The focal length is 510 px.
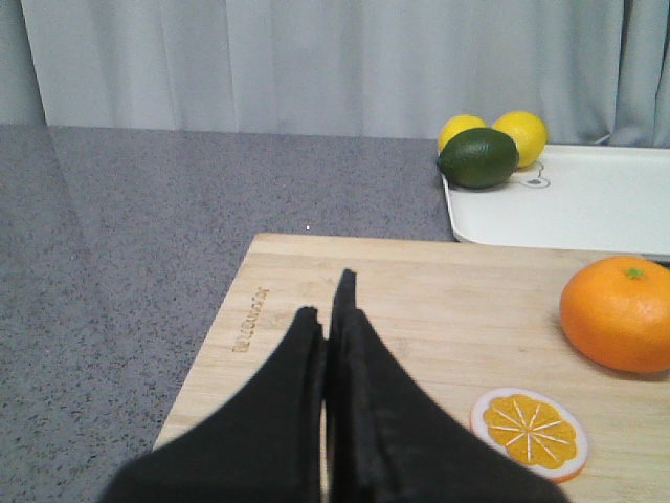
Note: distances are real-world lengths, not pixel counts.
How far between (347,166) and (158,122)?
315mm

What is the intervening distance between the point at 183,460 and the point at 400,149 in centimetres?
66.7

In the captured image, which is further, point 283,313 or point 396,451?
point 283,313

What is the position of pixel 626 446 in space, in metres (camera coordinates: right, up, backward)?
(0.151, -0.114, -0.269)

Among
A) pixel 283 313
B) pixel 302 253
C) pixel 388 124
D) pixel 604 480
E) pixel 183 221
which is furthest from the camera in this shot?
pixel 388 124

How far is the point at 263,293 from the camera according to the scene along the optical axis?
1.259 feet

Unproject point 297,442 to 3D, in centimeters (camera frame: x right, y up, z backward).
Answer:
(-0.5, -2.7, -6.6)

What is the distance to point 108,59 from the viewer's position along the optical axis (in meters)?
0.736

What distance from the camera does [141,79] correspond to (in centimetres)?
74.3

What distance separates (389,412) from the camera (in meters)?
0.076

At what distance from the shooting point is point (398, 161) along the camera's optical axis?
66.2 centimetres

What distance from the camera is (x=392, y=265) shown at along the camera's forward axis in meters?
0.416

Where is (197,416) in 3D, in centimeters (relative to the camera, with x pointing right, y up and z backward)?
(-7.7, -10.4, -28.6)

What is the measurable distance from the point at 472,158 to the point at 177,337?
13.74 inches

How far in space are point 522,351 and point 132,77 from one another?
0.654 metres

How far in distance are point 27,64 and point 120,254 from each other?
1.504 ft

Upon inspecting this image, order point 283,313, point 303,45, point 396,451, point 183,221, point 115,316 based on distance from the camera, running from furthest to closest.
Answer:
point 303,45 → point 183,221 → point 115,316 → point 283,313 → point 396,451

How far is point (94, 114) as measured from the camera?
30.65 inches

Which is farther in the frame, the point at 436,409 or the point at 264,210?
the point at 264,210

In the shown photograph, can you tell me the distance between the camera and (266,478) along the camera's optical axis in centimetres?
5.7

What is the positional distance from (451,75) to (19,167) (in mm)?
571

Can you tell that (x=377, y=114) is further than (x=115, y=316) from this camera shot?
Yes

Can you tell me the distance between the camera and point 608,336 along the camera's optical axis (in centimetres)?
30.0
